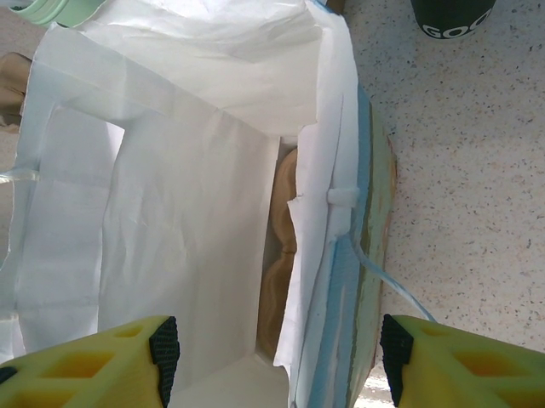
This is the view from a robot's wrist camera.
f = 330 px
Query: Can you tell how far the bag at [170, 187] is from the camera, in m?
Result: about 0.223 meters
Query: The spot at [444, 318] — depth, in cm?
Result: about 30.0 centimeters
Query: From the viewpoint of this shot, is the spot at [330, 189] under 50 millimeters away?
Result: no
